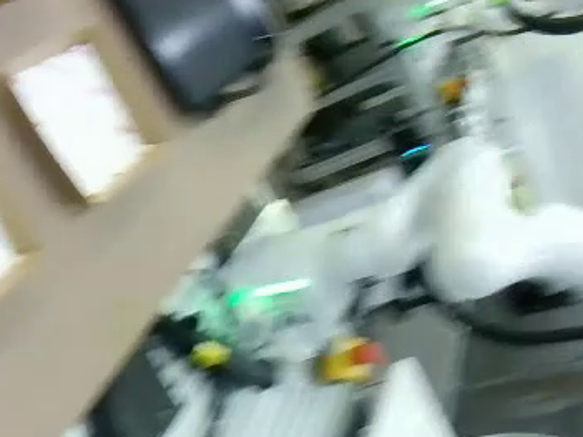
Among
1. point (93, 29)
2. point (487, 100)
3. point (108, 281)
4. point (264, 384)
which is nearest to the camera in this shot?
point (108, 281)

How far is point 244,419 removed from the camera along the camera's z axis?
830mm

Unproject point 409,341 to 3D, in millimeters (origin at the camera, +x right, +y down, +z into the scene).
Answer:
(643, 650, 3158)

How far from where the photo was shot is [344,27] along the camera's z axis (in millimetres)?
2247

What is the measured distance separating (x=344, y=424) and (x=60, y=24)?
0.83 m

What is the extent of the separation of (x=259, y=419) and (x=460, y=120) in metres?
1.78

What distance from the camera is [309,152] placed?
251.2 centimetres

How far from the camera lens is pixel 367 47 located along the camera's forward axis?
2156 mm

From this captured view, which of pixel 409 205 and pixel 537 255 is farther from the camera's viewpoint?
pixel 409 205

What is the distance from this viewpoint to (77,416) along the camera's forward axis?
446 mm

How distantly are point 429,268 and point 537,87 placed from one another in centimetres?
156.2

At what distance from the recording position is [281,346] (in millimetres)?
912

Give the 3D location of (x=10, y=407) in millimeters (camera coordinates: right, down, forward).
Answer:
(-208, 138, 397)

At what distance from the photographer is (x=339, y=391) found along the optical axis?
107.2cm

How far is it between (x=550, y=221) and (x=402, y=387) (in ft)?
1.83

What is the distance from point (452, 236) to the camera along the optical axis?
76.9cm

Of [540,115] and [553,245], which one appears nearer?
[553,245]

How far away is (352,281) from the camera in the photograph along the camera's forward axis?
0.90 meters

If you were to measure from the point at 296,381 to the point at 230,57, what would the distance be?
52.5cm

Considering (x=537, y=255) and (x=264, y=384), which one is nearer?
(x=537, y=255)

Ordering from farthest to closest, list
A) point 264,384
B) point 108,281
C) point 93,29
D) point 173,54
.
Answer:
point 264,384 → point 173,54 → point 93,29 → point 108,281

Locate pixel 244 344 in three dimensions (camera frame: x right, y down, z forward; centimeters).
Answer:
(-6.4, 17.7, 83.1)

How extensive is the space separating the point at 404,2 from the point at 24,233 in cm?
209.4
